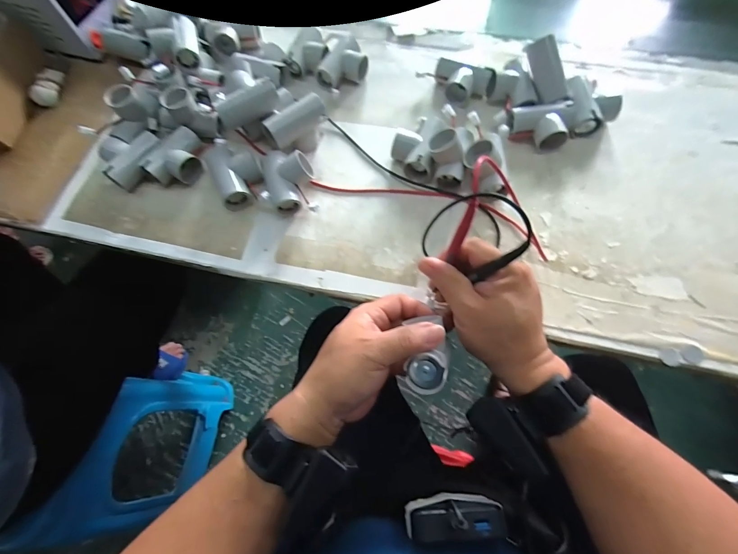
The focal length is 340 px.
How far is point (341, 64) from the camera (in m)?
0.464
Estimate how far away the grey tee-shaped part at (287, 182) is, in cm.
40.7
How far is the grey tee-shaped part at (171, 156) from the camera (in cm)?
42.7
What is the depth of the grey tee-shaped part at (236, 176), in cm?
41.6
